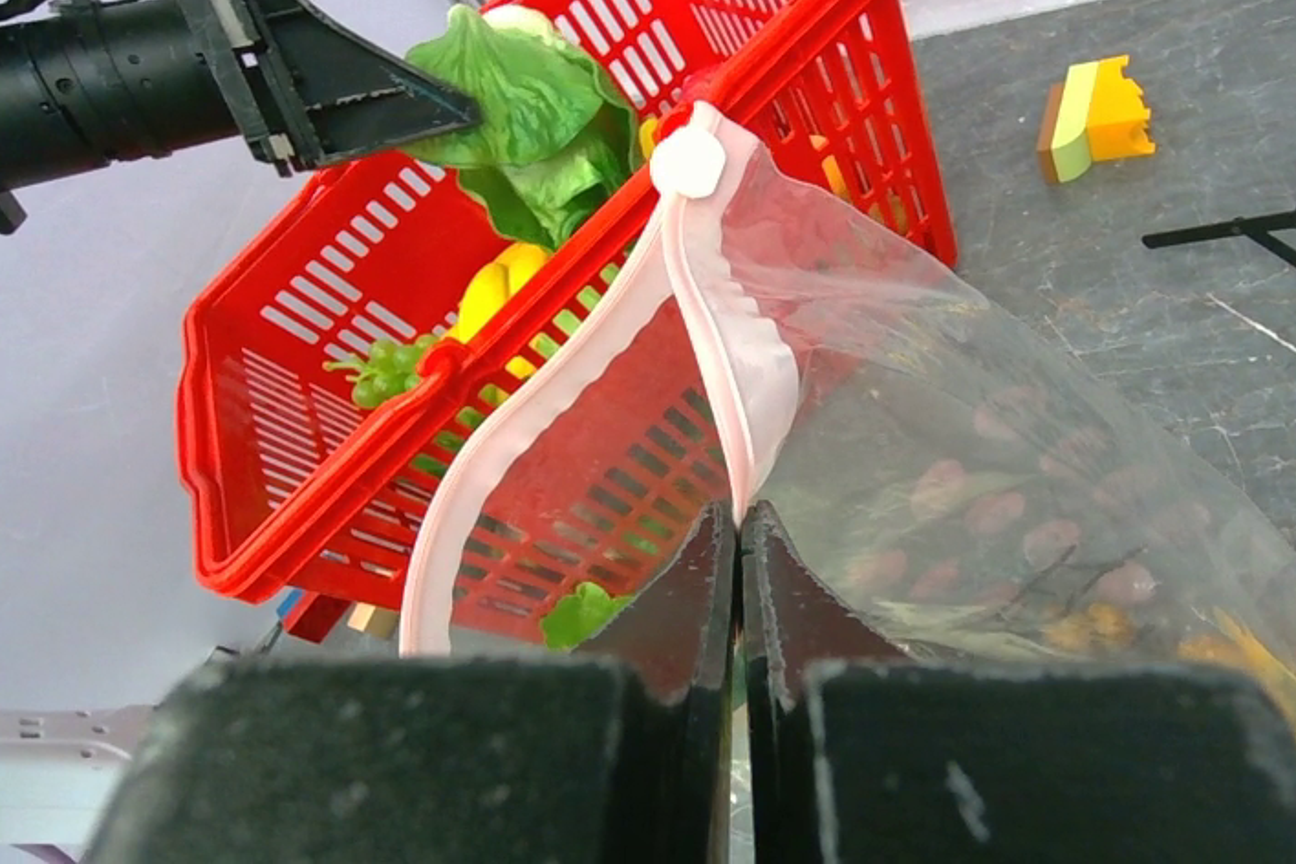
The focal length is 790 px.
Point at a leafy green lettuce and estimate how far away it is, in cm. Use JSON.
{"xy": [550, 154], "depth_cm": 40.6}
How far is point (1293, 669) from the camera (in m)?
0.318
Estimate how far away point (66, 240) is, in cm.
64.3
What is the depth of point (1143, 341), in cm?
44.9
